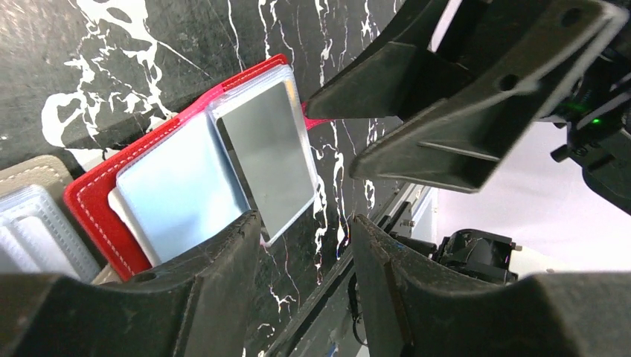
What depth would a depth sensor at the camera report for the red card holder @ 86,193, in inches? Leave out the unit. 4.3
hmm, the red card holder @ 86,193... left of my hand or right? left
